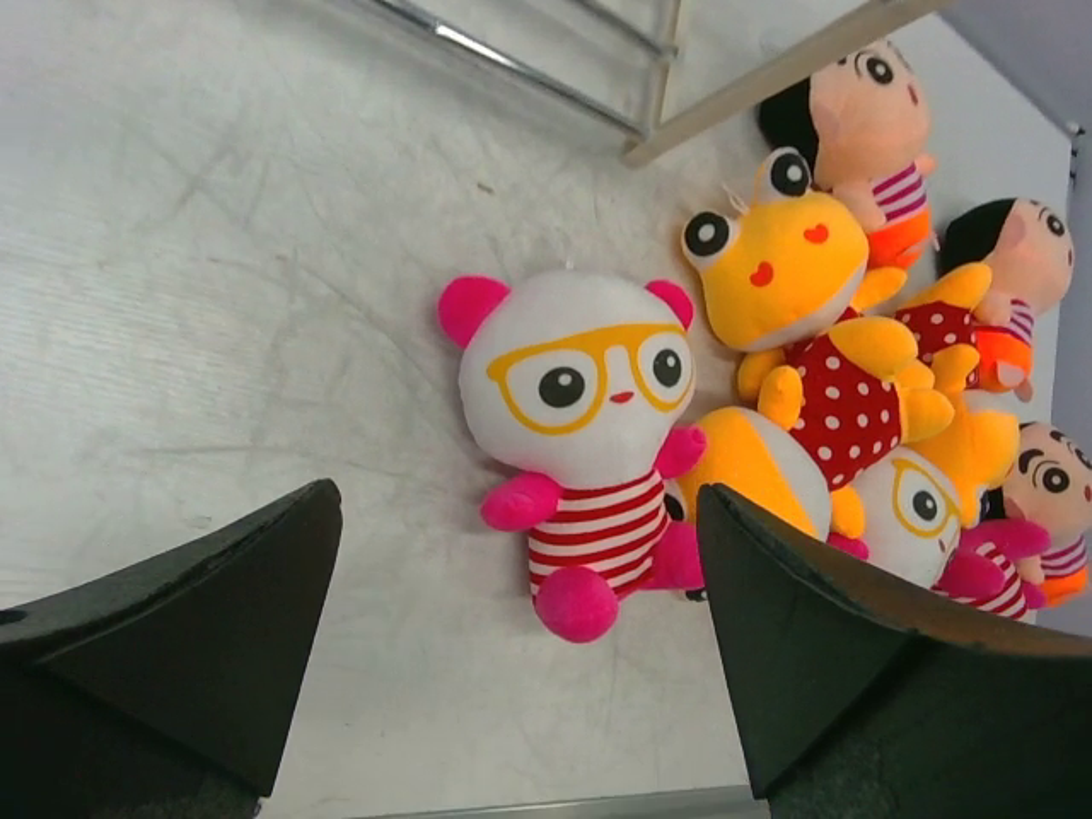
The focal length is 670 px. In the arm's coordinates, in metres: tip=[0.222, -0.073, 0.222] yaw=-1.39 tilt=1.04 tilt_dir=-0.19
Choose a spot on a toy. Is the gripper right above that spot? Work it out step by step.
Toy: pixel (577, 362)
Spot straight below the gripper: (309, 465)
Gap right in the image ≈ 0.109 m
Gap up in the image ≈ 0.051 m
Image right, in the arm's axes = (cos(yaw), sin(yaw)) = (cos(-1.39), sin(-1.39)) = (0.180, -0.984)
Image up, in the arm's axes = (-sin(yaw), cos(yaw)) = (0.984, 0.180)
Move = gap right × image right + gap up × image up = 0.109 × (0.180, -0.984) + 0.051 × (0.984, 0.180) = (0.070, -0.098) m
Goal = tip + move = (0.222, -0.073) + (0.070, -0.098) = (0.292, -0.171) m
Length of the move = √(0.070² + (-0.098)²) = 0.120 m
Lined up (within 0.02 m)? 0.120 ≥ 0.02, so no
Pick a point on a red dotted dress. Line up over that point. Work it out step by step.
Red dotted dress: pixel (847, 427)
Spot straight below the gripper: (309, 465)
Gap right in the image ≈ 0.292 m
Gap up in the image ≈ 0.024 m
Image right, in the arm's axes = (cos(yaw), sin(yaw)) = (cos(-1.39), sin(-1.39)) = (0.180, -0.984)
Image up, in the arm's axes = (-sin(yaw), cos(yaw)) = (0.984, 0.180)
Move = gap right × image right + gap up × image up = 0.292 × (0.180, -0.984) + 0.024 × (0.984, 0.180) = (0.076, -0.283) m
Goal = tip + move = (0.222, -0.073) + (0.076, -0.283) = (0.298, -0.356) m
Length of the move = √(0.076² + (-0.283)²) = 0.293 m
Lined up before the move (within 0.02 m)? 0.293 ≥ 0.02, so no
